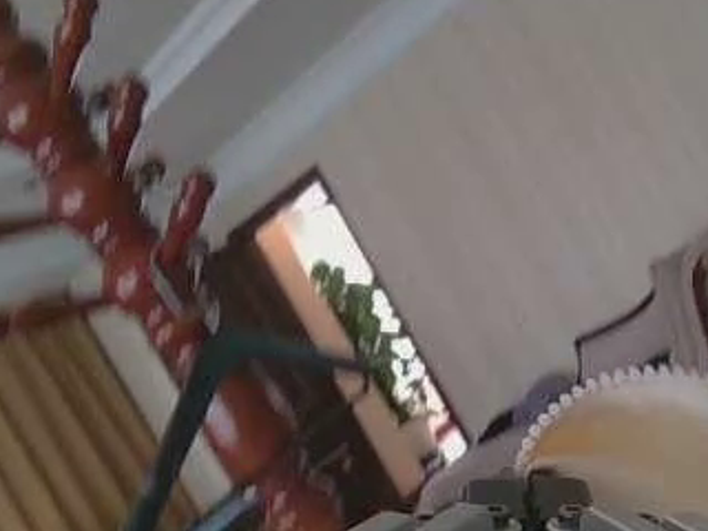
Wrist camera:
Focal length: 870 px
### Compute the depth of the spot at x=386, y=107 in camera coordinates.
4.450 meters

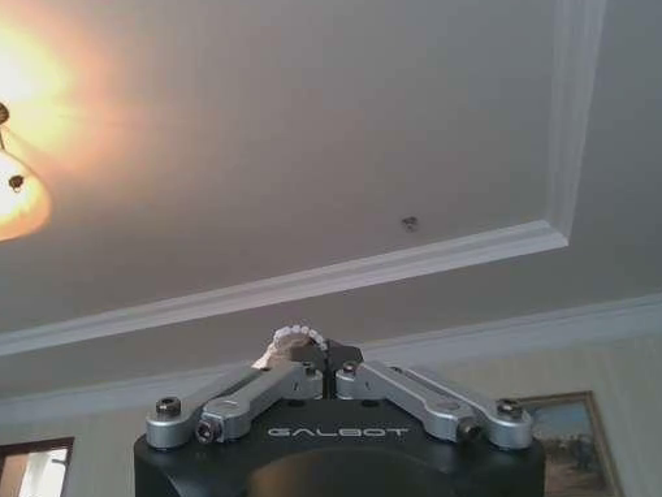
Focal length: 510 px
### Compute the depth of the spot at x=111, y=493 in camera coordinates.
3.817 meters

